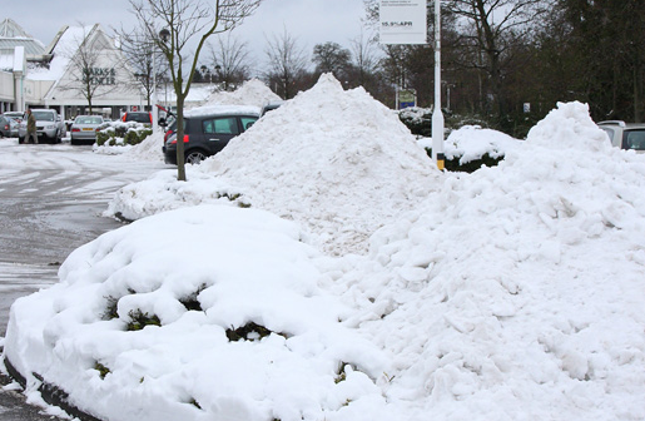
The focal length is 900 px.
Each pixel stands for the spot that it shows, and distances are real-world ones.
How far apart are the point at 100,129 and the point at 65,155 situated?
40.5 ft

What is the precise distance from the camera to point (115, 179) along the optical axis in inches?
986

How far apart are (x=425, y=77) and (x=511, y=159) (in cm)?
4309

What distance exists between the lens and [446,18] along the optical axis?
3694cm

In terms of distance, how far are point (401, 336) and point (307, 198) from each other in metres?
8.45

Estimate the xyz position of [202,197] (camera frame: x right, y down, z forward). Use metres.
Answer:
(-2.00, -0.22, 14.86)

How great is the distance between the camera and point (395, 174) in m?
14.3

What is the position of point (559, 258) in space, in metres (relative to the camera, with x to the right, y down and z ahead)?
(1.49, 0.30, 5.75)

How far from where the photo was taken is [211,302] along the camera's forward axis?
5880 mm

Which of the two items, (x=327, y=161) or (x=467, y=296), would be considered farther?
(x=327, y=161)

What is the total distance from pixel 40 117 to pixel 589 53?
32.9 m

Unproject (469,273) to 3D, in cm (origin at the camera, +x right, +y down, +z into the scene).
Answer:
(89, 39, 555)

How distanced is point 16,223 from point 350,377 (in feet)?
40.3

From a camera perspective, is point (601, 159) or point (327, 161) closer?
point (601, 159)

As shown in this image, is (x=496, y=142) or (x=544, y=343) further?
(x=496, y=142)

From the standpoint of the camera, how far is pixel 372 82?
6747 centimetres

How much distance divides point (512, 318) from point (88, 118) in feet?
156

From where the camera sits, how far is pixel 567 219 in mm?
6092

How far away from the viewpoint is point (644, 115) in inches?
1179

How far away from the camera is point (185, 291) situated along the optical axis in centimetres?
602

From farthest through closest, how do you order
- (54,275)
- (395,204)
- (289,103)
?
(289,103) → (395,204) → (54,275)

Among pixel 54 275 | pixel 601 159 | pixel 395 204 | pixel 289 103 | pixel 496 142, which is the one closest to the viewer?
pixel 601 159

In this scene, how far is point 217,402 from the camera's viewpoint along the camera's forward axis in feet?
15.9
